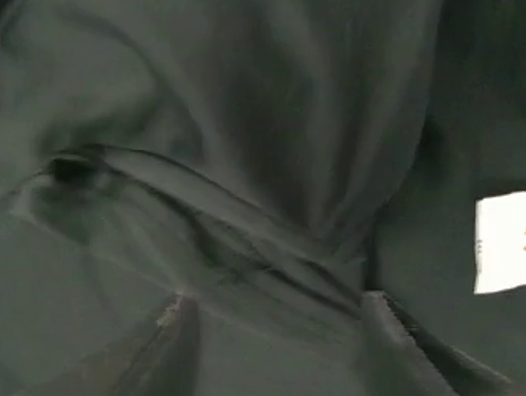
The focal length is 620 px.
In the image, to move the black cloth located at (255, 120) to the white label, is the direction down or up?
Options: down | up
down
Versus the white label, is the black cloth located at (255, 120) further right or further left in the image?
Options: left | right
left
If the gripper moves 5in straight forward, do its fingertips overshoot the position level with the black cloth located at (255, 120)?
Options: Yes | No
Yes
